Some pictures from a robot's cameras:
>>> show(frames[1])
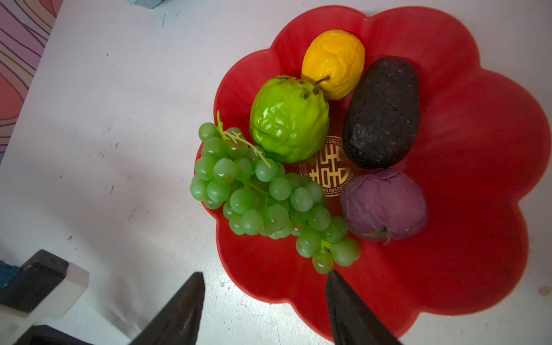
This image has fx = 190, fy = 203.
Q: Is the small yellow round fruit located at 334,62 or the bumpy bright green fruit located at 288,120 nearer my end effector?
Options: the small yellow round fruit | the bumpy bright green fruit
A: the bumpy bright green fruit
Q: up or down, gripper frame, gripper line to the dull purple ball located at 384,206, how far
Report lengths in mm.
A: 6 mm up
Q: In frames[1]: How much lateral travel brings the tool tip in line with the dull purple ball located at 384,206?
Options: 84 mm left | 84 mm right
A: 84 mm right
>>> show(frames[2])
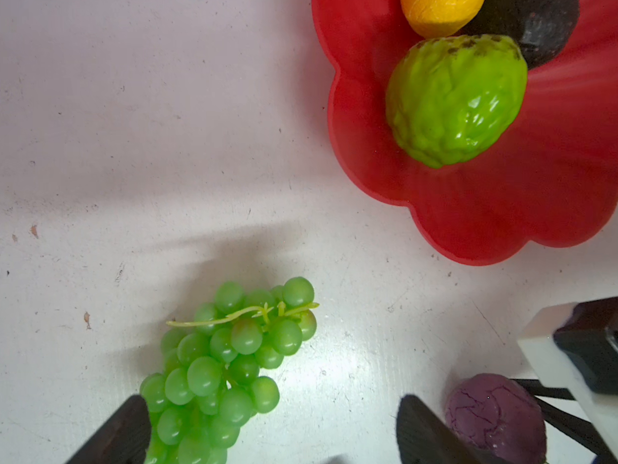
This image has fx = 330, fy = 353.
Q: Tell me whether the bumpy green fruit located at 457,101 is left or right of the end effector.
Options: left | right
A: right
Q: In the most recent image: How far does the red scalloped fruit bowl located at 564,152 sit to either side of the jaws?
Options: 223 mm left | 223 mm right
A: 223 mm right
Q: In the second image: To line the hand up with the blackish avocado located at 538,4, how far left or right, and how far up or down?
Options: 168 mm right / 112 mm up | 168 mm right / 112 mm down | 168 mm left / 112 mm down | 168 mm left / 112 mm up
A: 168 mm right / 112 mm up
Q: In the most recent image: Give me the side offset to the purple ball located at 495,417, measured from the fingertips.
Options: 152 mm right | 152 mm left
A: 152 mm right
